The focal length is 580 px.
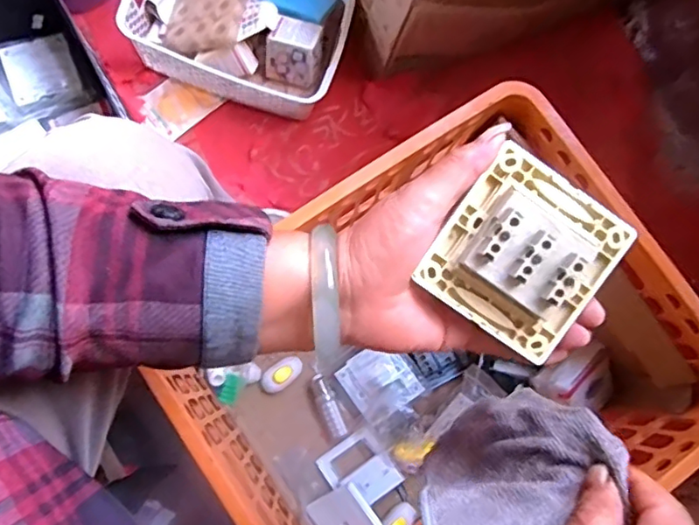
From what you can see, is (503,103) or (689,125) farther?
(689,125)

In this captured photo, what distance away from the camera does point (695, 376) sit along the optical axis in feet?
2.033

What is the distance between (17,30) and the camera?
0.750 meters

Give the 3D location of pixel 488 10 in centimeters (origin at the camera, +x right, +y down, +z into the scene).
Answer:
(16.4, -30.0, 71.9)

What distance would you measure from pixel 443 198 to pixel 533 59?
698 millimetres

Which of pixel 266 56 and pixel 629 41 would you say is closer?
pixel 266 56

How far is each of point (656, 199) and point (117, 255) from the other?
84.7cm

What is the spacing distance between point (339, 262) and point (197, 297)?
0.241 feet

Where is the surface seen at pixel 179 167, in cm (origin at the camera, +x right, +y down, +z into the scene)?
(-11.2, -6.2, 37.7)

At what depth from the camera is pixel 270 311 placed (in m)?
0.299

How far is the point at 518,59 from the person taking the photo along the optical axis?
0.889 meters

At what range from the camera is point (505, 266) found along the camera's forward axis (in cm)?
30.0

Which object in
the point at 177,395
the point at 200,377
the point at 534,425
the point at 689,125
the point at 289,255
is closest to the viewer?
the point at 289,255

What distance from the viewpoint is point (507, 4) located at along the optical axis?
0.696 metres

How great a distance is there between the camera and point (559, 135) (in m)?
0.600

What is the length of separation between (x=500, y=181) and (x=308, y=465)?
1.829ft

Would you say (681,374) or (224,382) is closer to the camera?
(681,374)

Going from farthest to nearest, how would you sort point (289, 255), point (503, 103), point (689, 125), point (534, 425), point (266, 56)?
point (689, 125) → point (266, 56) → point (503, 103) → point (534, 425) → point (289, 255)

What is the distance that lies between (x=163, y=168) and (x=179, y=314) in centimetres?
12.1

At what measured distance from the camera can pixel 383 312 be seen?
307 millimetres

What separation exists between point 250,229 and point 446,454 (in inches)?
7.96

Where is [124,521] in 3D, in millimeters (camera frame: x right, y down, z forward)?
(-125, 144, 313)

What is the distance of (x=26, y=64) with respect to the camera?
77.3cm
